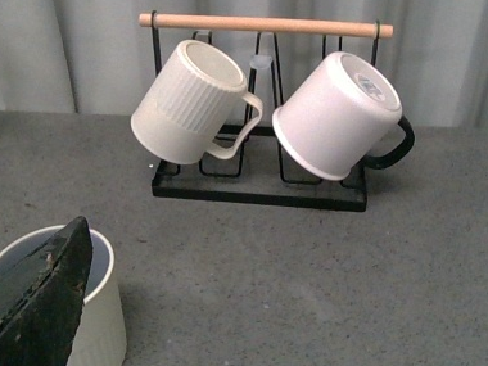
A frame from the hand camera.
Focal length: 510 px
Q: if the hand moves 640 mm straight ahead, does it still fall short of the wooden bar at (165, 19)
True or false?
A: false
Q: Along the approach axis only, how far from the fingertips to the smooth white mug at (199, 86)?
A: 325 mm
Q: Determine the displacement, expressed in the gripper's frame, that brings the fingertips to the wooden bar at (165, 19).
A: 95 mm to the left / 105 mm down / 418 mm forward
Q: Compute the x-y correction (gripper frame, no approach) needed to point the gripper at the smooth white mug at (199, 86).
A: 53 mm to the left / 133 mm down
